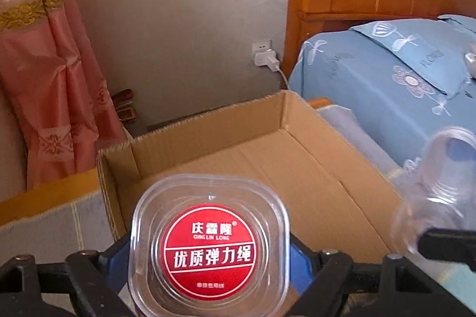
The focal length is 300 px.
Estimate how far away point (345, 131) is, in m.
0.410
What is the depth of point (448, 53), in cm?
70.8
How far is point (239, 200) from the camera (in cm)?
13.4
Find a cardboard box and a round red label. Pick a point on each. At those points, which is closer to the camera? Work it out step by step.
Cardboard box: at (274, 140), depth ≈ 38.7 cm
Round red label: at (208, 247), depth ≈ 12.5 cm
Compare the depths: 12.5 < 38.7
Closer: round red label
